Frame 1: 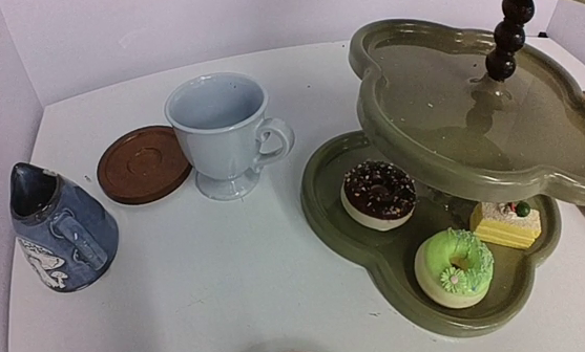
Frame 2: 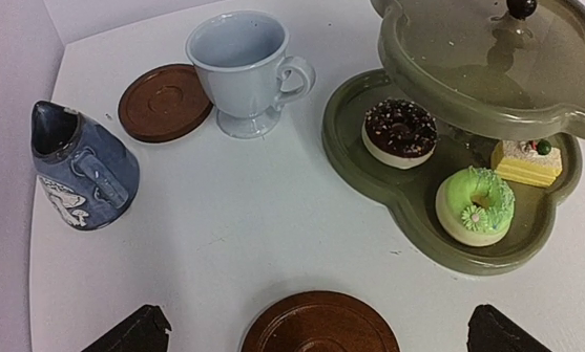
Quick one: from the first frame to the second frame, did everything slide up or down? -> up
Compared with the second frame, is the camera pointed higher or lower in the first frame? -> higher
